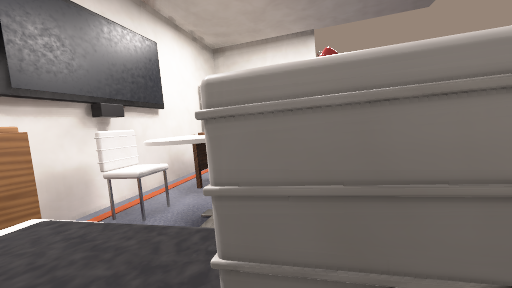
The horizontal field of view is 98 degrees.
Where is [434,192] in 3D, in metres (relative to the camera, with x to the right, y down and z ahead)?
(0.211, 0.057, 0.261)

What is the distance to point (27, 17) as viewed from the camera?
1.889m

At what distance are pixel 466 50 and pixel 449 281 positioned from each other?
27.2 cm

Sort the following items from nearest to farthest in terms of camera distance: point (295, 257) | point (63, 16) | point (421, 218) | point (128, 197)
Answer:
point (421, 218), point (295, 257), point (63, 16), point (128, 197)

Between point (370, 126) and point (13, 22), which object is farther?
point (13, 22)

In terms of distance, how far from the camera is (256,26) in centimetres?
457.4

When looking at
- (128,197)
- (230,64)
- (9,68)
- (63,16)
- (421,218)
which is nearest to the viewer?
(421,218)

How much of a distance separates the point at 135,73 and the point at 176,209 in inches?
76.16

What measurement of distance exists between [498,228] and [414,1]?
543.5 centimetres

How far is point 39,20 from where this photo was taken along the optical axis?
77.60 inches

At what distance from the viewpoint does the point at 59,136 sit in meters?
2.190

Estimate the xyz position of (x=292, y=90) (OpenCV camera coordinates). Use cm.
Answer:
(4.9, -7.2, 29.9)

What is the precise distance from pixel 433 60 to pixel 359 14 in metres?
5.223

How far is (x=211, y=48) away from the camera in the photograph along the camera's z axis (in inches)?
219.45

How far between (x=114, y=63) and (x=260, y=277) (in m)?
3.138

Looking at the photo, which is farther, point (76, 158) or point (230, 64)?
point (230, 64)

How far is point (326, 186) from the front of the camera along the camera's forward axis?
0.975ft

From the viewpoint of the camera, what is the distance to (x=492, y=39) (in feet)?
0.781

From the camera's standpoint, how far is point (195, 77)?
4.744 metres

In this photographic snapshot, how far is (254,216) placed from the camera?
33.2 centimetres

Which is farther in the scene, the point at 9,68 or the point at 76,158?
the point at 76,158

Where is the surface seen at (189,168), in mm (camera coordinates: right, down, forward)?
(-1296, 478, 4316)

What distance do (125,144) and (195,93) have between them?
256.2 centimetres
